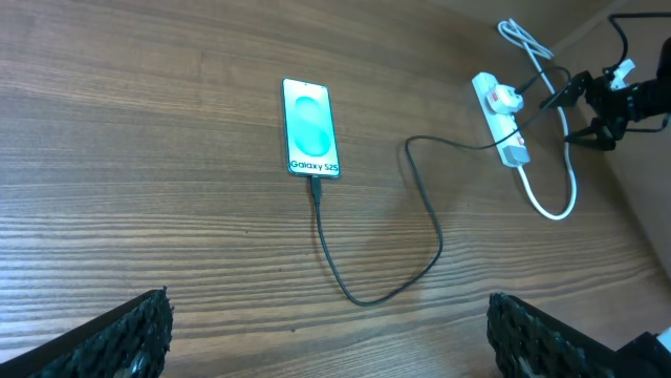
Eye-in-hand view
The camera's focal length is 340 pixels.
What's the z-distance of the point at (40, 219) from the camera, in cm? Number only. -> 28.5
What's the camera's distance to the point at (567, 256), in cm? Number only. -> 60.0
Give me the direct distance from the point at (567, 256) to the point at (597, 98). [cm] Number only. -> 27.6
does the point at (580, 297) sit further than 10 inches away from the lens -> yes
